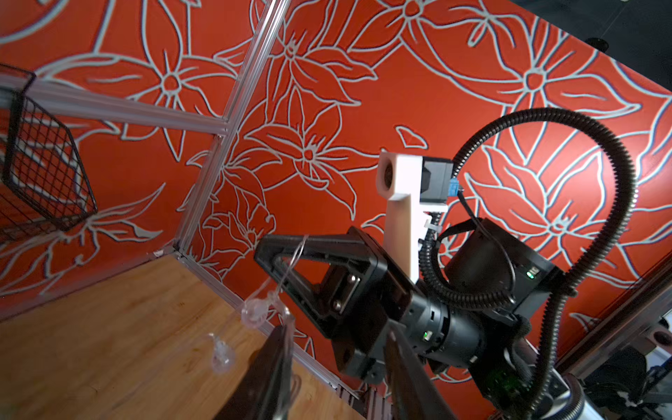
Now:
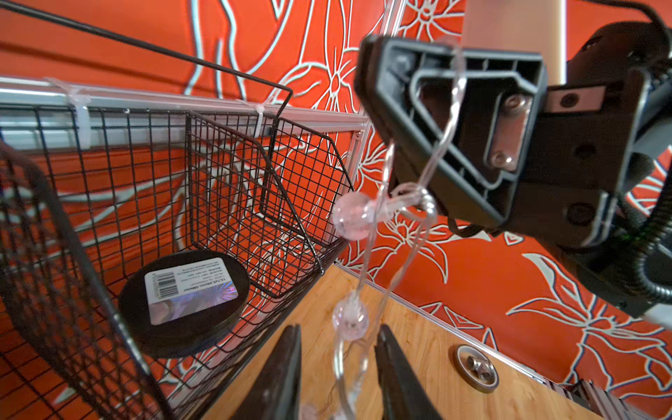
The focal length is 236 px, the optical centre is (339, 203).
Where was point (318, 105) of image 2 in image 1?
[141, 98]
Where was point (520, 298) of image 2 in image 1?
hidden
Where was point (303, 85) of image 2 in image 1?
[107, 74]
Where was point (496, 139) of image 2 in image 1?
moved
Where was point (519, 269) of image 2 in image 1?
hidden
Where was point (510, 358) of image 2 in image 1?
[321, 366]
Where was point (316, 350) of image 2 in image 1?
[92, 338]
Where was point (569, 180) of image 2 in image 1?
moved
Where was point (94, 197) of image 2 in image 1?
out of view
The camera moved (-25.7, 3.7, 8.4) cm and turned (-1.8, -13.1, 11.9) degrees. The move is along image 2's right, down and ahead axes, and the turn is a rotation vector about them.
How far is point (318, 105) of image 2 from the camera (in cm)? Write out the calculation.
Match in image 1: (141, 98)
Lens distortion: small, but non-square pixels can throw off triangulation
Estimated depth ≈ 43.1 cm
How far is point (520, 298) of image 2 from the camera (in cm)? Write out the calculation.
Match in image 1: hidden, so can't triangulate
Estimated depth ≈ 59.8 cm
